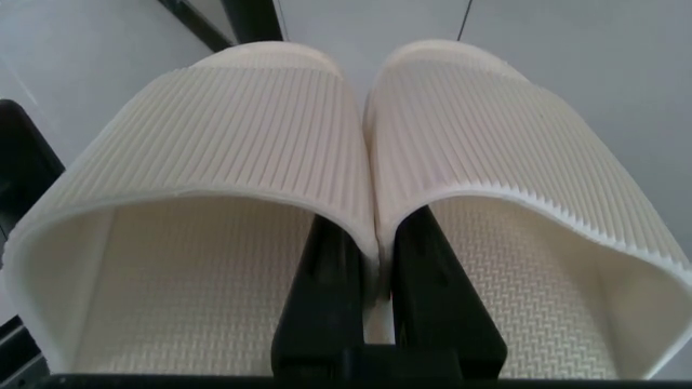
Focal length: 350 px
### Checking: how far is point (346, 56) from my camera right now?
Roughly 49.8 cm.

